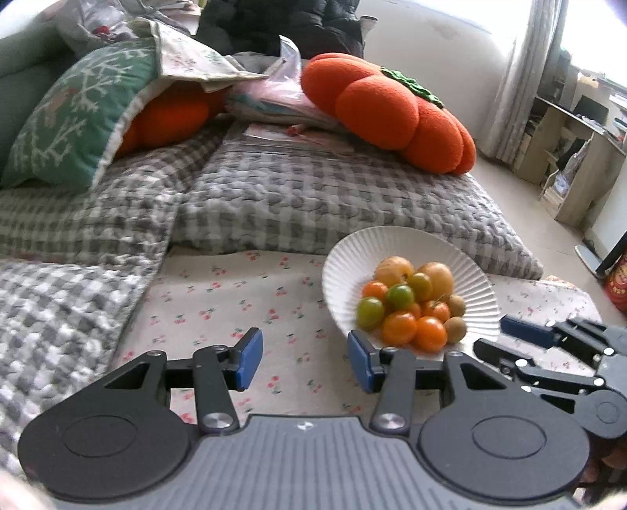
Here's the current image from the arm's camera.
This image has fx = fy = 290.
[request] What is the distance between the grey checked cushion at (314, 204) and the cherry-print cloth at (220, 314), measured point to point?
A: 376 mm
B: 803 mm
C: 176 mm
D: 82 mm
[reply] C
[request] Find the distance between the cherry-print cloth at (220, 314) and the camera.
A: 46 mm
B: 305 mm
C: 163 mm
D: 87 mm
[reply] B
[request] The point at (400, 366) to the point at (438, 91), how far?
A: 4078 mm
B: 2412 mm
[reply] B
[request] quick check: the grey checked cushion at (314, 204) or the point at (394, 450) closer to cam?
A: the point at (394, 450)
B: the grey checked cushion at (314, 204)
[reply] A
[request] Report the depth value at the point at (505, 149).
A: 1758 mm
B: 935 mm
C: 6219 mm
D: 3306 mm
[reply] A
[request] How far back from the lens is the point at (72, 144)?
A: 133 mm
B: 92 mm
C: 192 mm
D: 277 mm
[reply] D
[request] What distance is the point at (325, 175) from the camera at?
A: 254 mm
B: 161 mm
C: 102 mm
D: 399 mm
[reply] D
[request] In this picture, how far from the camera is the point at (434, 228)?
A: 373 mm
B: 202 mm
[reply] A
